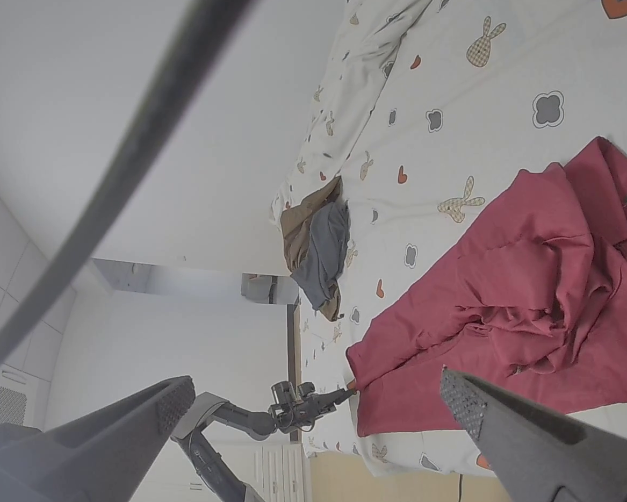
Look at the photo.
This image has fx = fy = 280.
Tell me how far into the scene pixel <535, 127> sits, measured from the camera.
25.0 centimetres, roughly.
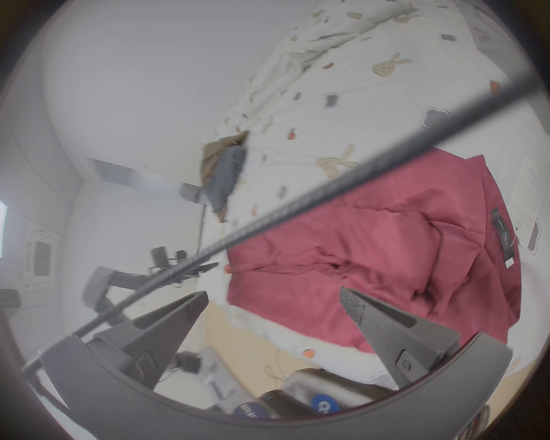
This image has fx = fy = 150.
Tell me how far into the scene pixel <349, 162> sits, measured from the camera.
22.6 centimetres, roughly.
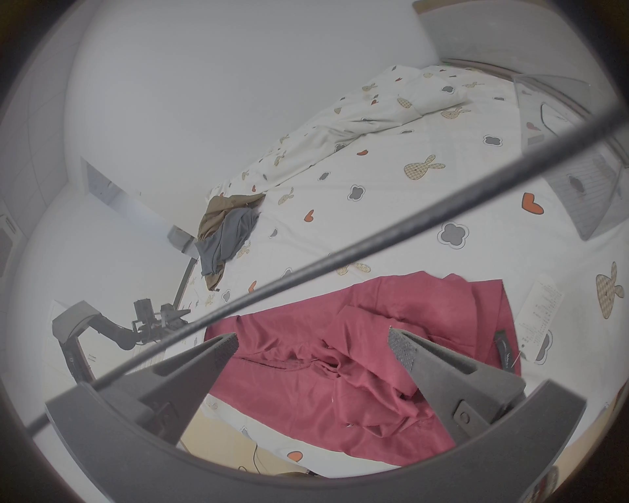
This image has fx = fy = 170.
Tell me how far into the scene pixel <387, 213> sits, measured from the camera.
30.1 centimetres, roughly.
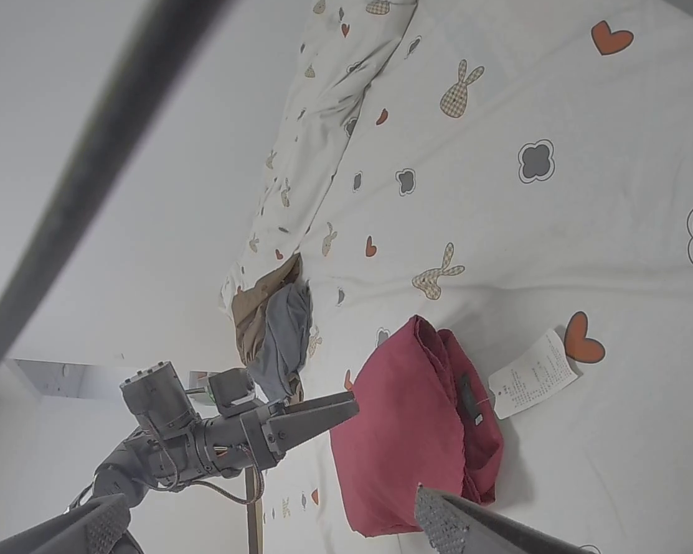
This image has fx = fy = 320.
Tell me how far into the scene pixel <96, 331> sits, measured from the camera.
177.6 centimetres, roughly.
